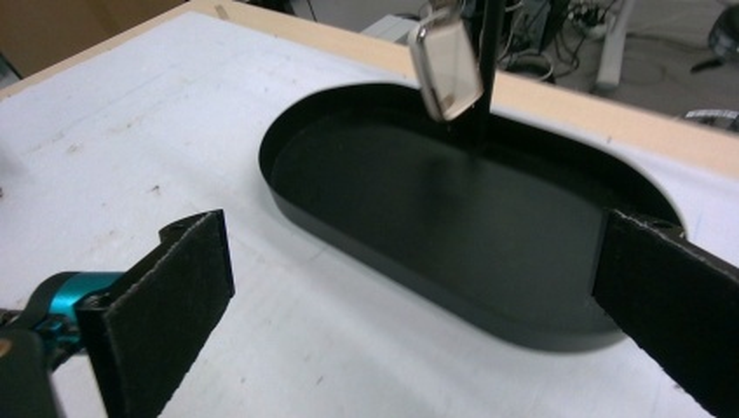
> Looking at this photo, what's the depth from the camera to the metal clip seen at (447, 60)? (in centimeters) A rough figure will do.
The distance from the camera to the metal clip seen at (447, 60) is 23 centimeters.
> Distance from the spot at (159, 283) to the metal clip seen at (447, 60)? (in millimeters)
The spot at (159, 283) lies at a distance from the metal clip seen at (447, 60) of about 217 millimeters.
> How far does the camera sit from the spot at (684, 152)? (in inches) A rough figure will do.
Relative to the camera, the spot at (684, 152) sits at a depth of 12 inches.
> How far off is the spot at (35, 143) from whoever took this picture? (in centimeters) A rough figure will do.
Seen from the camera, the spot at (35, 143) lies at a depth of 38 centimeters.
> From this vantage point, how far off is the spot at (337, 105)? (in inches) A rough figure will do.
The spot at (337, 105) sits 14 inches from the camera.
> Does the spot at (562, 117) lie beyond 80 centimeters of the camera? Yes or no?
no
